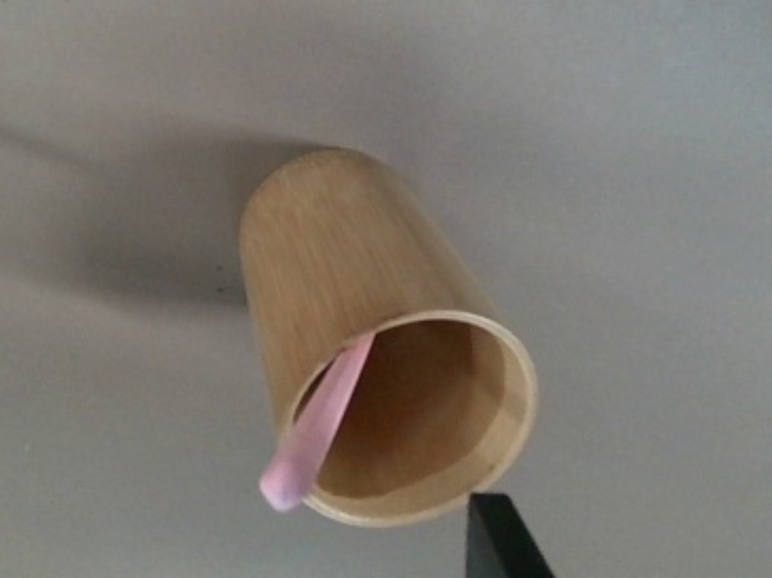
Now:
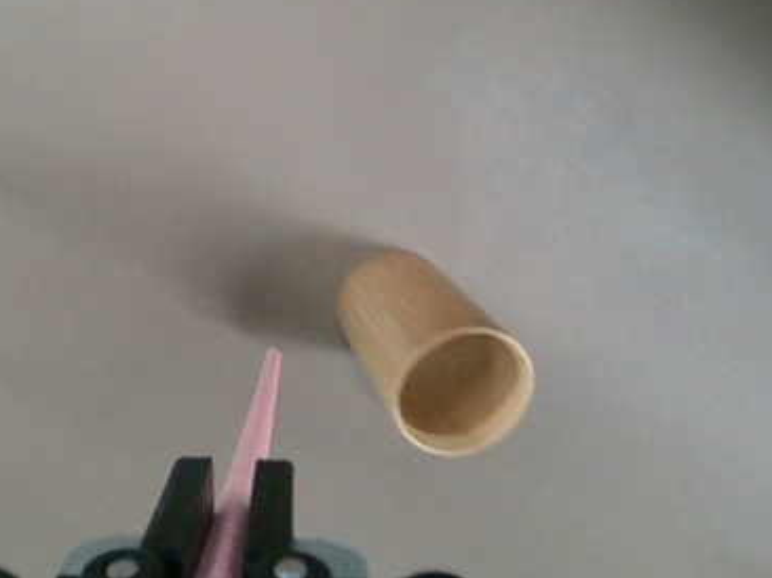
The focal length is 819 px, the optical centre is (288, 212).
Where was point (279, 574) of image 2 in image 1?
on the gripper
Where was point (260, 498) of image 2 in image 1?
on the gripper
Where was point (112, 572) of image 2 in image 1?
on the gripper
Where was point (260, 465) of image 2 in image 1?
on the gripper
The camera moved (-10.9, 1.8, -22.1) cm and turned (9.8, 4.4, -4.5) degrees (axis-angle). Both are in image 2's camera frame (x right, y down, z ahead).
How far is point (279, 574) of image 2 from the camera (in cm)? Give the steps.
Same point in image 1: it moves with the camera, so can't triangulate
Depth by eye ≈ 11.6 cm
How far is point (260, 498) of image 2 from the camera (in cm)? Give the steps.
Same point in image 1: it moves with the camera, so can't triangulate
Depth by eye ≈ 14.1 cm
